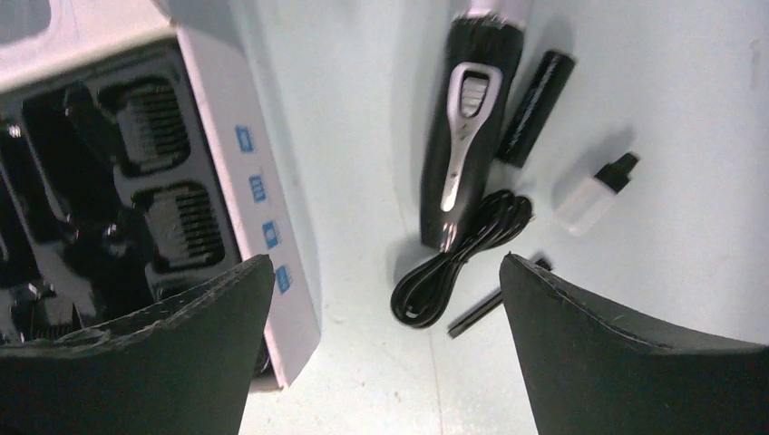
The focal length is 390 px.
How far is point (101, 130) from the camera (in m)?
0.230
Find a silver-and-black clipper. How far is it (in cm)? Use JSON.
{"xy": [484, 45], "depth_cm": 19.2}
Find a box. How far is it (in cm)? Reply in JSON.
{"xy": [100, 31], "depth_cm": 20.7}
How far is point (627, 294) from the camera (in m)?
0.238
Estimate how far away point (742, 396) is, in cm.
5.2
